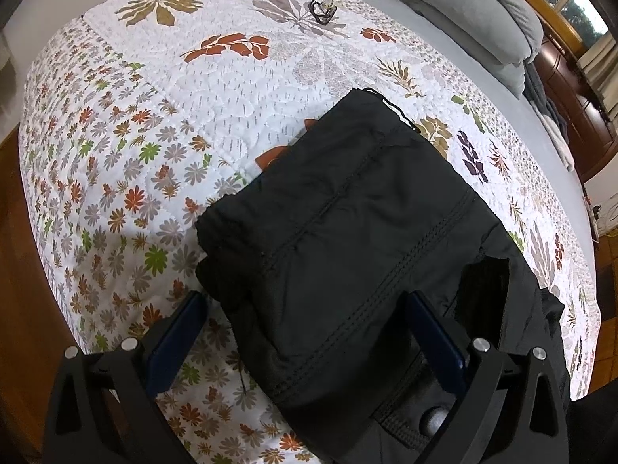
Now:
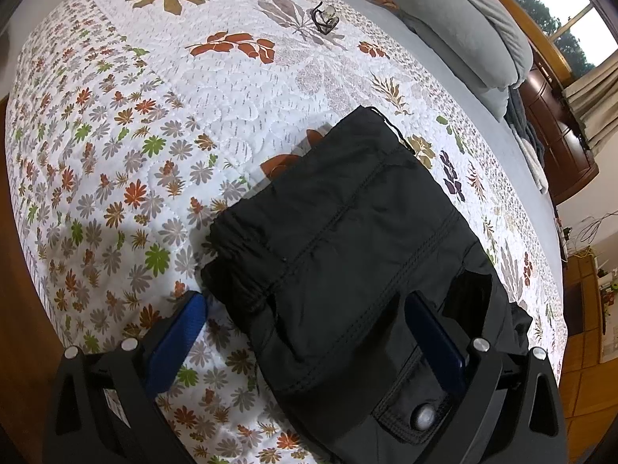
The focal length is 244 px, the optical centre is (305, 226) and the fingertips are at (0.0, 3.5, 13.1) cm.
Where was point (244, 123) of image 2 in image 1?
[238, 120]
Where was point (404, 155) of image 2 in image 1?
[406, 134]
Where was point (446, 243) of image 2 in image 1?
[459, 229]
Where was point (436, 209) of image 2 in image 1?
[446, 193]
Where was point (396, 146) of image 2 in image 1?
[396, 125]
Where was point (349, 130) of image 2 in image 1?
[342, 114]
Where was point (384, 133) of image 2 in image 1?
[380, 113]
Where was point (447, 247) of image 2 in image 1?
[459, 234]
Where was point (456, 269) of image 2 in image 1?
[473, 256]
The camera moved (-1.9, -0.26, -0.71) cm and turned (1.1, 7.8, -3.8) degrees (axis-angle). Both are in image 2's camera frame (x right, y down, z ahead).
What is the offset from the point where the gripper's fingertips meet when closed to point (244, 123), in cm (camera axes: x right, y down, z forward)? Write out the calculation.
In image 1: (238, 120)
Lens distortion: small
Without the rotation = (238, 120) rotated by (-1.1, -7.8, 3.8) degrees = (209, 115)
Parallax in x = 209 - 244 = -35 px
Pixels from centre = 209 - 305 = -96 px
Depth = (focal length * move right - pixels from centre * move ahead) / parallax = (244 * (-1.9) - (-96) * (-0.71)) / (-35) = (-463.6 - 68.16) / (-35) = -531.76 / (-35) = 15.2 cm
Right of the camera: about -4.2 cm
Down from the camera: about -7.1 cm
Offset = (right, down, depth) - fingertips = (-4.2, -7.1, 15.2) - (0.0, 3.5, 13.1) = (-4.2, -10.6, 2.1) cm
Between the fingers? no
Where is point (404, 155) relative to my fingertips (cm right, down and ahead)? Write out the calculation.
In image 1: (406, 134)
Lens distortion: large, but it mostly cancels out here
Without the rotation = (406, 134) rotated by (-1.1, -7.8, 3.8) degrees = (374, 149)
Parallax in x = 374 - 404 = -30 px
Pixels from centre = 374 - 305 = 69 px
Depth = (focal length * move right - pixels from centre * move ahead) / parallax = (244 * (-1.9) - 69 * (-0.71)) / (-30) = (-463.6 - (-48.99)) / (-30) = -414.61 / (-30) = 13.8 cm
Right of the camera: about 6.2 cm
Down from the camera: about -4.4 cm
Offset = (right, down, depth) - fingertips = (6.2, -4.4, 13.8) - (0.0, 3.5, 13.1) = (6.2, -7.9, 0.7) cm
Between the fingers? no
